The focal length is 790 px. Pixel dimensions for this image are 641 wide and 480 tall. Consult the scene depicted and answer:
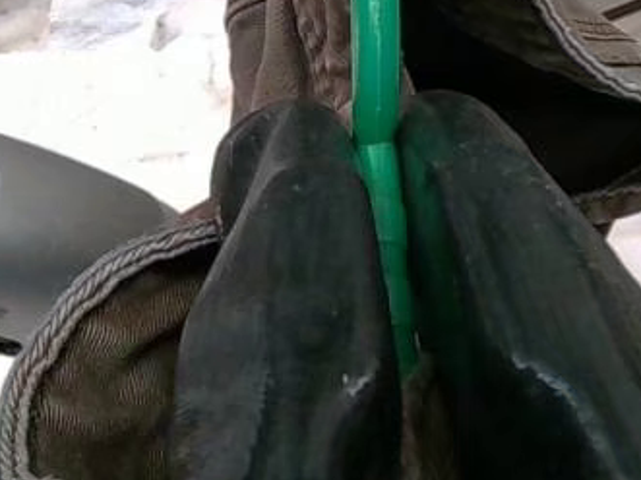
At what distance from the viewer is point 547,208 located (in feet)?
0.22

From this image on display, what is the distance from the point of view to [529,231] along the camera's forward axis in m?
0.06

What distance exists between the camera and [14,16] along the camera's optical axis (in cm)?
142.1

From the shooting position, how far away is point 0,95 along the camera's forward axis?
4.219ft

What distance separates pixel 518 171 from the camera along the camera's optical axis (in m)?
0.07

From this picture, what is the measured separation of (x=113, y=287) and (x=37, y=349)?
11 mm

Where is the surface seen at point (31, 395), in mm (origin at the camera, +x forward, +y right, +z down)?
(88, -32, 17)

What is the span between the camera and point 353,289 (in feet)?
0.20

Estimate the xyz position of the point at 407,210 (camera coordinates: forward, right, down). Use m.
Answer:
(0.080, 0.009, -0.003)

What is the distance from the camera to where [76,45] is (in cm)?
133.8

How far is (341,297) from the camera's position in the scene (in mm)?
60

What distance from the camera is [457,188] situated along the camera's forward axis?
7.0 centimetres

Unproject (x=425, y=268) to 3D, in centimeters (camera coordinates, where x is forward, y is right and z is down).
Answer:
(7.3, 1.0, 0.2)
